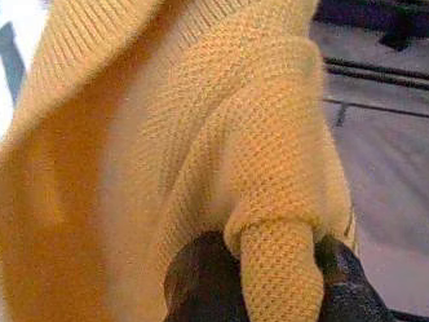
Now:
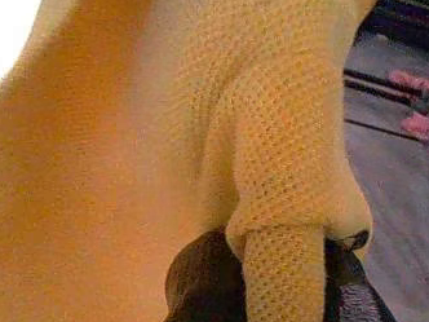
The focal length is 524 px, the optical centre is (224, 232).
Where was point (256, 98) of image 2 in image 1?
moved
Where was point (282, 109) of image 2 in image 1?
moved
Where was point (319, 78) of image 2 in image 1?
moved
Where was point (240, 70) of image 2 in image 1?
moved
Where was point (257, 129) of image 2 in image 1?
moved
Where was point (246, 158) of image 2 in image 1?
moved
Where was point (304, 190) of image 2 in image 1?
moved
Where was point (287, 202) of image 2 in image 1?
moved
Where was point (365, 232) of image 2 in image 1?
on the gripper
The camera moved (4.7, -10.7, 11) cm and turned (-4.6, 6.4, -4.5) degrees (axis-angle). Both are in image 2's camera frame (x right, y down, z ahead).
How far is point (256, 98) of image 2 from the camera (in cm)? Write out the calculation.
Match in image 1: it moved, so can't triangulate
Depth by eye ≈ 6.8 cm
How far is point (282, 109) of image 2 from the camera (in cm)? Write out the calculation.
Match in image 1: it moved, so can't triangulate
Depth by eye ≈ 6.6 cm
